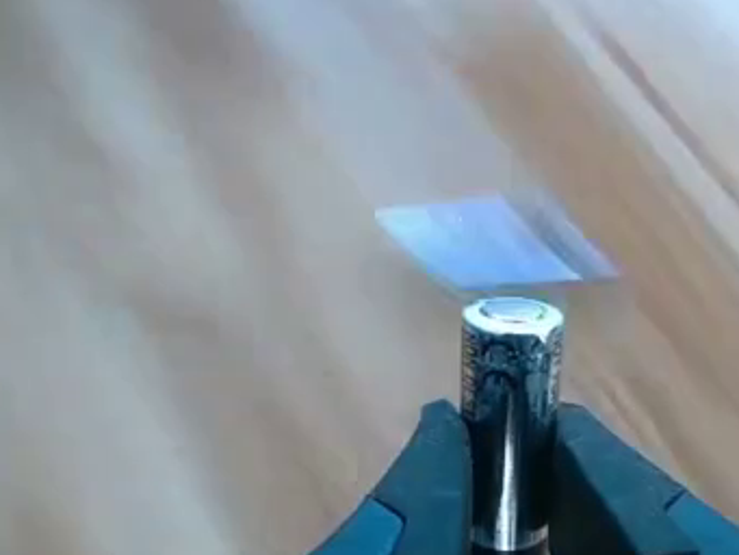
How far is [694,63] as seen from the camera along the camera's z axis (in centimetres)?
21.0

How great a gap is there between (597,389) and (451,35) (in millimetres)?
123

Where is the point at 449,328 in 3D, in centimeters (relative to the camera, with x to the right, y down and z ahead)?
(2.4, 1.5, 20.2)

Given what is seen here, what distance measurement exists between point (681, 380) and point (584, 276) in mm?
40

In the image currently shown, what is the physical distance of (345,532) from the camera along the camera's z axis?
2.61 inches

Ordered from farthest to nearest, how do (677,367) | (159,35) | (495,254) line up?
(159,35) > (495,254) > (677,367)

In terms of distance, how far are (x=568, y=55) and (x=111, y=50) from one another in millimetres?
157

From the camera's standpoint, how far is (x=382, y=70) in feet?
0.76

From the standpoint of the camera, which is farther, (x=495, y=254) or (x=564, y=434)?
(x=495, y=254)

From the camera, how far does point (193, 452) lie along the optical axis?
0.683 ft

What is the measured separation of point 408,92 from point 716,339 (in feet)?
0.40

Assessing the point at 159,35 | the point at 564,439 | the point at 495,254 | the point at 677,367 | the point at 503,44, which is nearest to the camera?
the point at 564,439

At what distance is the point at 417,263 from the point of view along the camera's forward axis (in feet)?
0.69

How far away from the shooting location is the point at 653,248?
196 mm

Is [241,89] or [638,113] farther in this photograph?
[241,89]

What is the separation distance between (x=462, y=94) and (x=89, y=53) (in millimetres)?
133

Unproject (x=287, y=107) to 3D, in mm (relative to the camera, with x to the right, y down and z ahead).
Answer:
(-26, -55, 236)

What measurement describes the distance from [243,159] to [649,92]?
12.9 centimetres

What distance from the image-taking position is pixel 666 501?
0.227 feet

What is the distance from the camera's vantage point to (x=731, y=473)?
0.17 m

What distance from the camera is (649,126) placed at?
0.21 meters

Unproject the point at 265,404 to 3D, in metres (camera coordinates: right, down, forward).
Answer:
(-0.030, 0.037, 0.208)

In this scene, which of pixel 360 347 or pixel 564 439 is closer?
pixel 564 439
